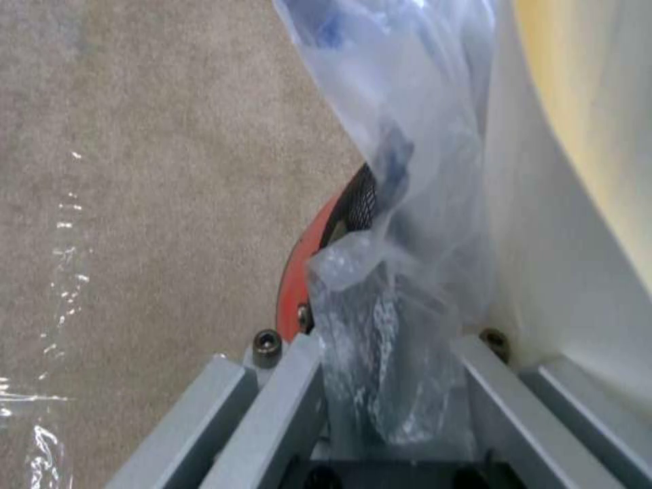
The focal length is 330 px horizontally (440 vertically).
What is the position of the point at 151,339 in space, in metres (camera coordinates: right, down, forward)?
(-0.214, 0.089, 0.407)

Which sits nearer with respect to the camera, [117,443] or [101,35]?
[117,443]

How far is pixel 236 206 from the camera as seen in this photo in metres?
0.51

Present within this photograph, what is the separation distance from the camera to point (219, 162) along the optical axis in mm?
524

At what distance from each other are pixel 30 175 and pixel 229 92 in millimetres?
295

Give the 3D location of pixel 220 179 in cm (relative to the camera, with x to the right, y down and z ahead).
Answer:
(-16.2, -7.4, 51.4)

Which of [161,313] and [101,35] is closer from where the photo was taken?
[161,313]

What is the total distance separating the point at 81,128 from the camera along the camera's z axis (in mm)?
465

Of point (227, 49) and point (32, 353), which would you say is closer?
point (32, 353)

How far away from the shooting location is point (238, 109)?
0.57 metres

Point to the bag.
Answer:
(407, 204)

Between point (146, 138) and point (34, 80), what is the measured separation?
15.5 cm

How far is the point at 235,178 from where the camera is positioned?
20.63 inches

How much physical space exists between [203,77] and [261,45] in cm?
13.9

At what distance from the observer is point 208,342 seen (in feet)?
1.41

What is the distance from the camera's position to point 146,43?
552 millimetres

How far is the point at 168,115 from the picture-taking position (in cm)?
52.1

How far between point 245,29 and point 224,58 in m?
0.08
